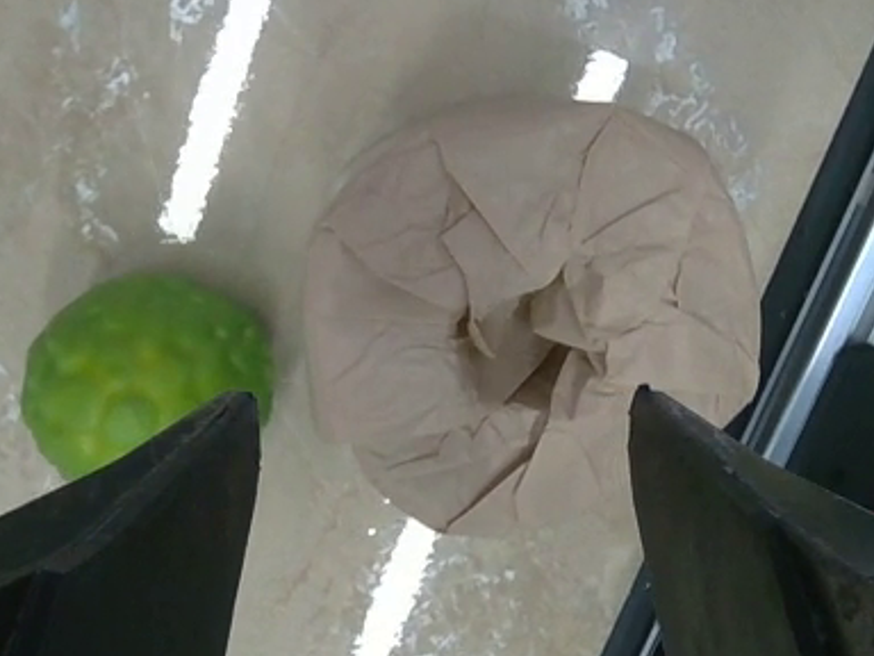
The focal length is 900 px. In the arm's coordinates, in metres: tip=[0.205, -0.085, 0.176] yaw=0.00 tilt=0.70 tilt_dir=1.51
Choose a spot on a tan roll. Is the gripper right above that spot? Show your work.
Tan roll: pixel (536, 304)
Spot straight below the gripper: (433, 344)
Offset right in the image ≈ 0.024 m
Offset up in the image ≈ 0.007 m
Image right, in the arm's axes = (cos(yaw), sin(yaw)) = (cos(0.00), sin(0.00)) = (1.000, 0.000)
Image up, in the arm's axes = (-sin(yaw), cos(yaw)) = (0.000, 1.000)
Move = offset right × image right + offset up × image up = 0.024 × (1.000, 0.000) + 0.007 × (0.000, 1.000) = (0.024, 0.007) m
Target = tip + move = (0.205, -0.085) + (0.024, 0.007) = (0.229, -0.078) m
Distance to move = √(0.024² + 0.007²) = 0.025 m
Lined up (within 0.02 m)? 0.025 ≥ 0.02, so no
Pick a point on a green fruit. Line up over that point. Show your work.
Green fruit: pixel (142, 372)
Spot straight below the gripper: (433, 344)
Offset right in the image ≈ -0.080 m
Offset up in the image ≈ -0.018 m
Image right, in the arm's axes = (cos(yaw), sin(yaw)) = (cos(0.00), sin(0.00)) = (1.000, 0.000)
Image up, in the arm's axes = (-sin(yaw), cos(yaw)) = (0.000, 1.000)
Move = offset right × image right + offset up × image up = -0.080 × (1.000, 0.000) + (-0.018) × (0.000, 1.000) = (-0.080, -0.018) m
Target = tip + move = (0.205, -0.085) + (-0.080, -0.018) = (0.125, -0.103) m
Distance to move = √((-0.080)² + (-0.018)²) = 0.082 m
Already lined up (within 0.02 m)? 0.082 ≥ 0.02, so no
